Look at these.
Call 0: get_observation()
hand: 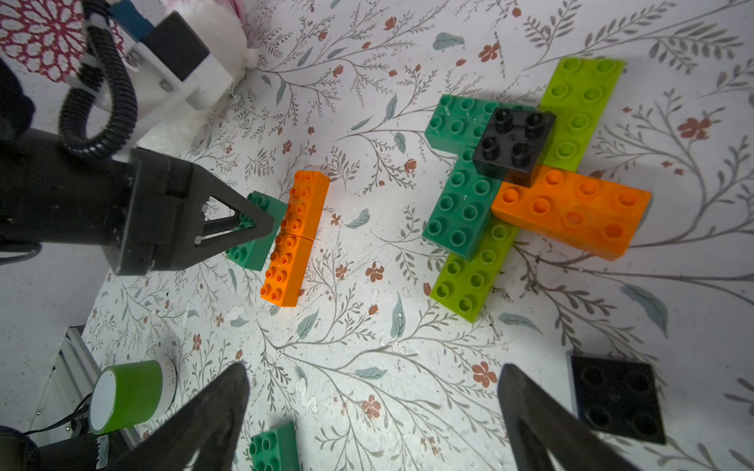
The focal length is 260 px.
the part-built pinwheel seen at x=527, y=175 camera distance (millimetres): 138
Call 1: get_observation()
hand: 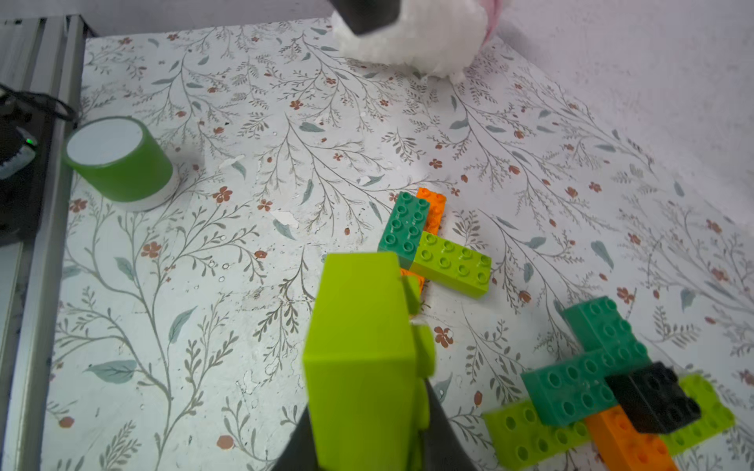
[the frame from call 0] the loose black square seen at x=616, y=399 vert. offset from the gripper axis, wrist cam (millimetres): down: 39
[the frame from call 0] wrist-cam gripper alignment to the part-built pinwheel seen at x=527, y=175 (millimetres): right: 79, up: 50
